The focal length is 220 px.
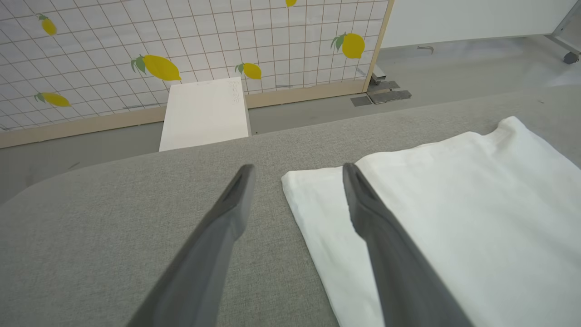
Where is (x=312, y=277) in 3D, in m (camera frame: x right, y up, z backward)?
(0.018, -0.101, -0.183)

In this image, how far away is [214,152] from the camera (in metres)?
0.27

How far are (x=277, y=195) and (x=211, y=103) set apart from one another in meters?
0.49

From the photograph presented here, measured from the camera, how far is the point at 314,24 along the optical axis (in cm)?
62.8

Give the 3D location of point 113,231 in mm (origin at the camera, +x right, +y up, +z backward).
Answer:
(-170, -74, -209)

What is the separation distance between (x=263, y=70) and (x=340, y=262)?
2.124ft

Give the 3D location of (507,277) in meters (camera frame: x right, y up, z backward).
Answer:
(0.183, -0.103, -0.176)

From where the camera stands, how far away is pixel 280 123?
771 millimetres

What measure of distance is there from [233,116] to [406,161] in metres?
0.47

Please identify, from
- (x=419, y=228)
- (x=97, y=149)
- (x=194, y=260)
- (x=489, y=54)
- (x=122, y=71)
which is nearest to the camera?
(x=194, y=260)

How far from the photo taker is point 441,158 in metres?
0.25

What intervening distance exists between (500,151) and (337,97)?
2.118 ft

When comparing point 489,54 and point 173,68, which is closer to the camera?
point 173,68

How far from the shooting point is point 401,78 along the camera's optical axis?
92.1 centimetres

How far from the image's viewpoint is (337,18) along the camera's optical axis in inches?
24.70

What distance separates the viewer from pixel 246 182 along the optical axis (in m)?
0.10

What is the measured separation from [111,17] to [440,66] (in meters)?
1.19

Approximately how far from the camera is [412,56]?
1014 mm

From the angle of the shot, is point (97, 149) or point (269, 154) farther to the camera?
point (97, 149)

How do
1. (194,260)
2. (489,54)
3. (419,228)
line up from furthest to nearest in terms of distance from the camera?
1. (489,54)
2. (419,228)
3. (194,260)

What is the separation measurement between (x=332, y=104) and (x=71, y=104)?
33.10 inches

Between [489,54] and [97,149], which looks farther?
[489,54]

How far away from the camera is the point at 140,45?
1.861 ft
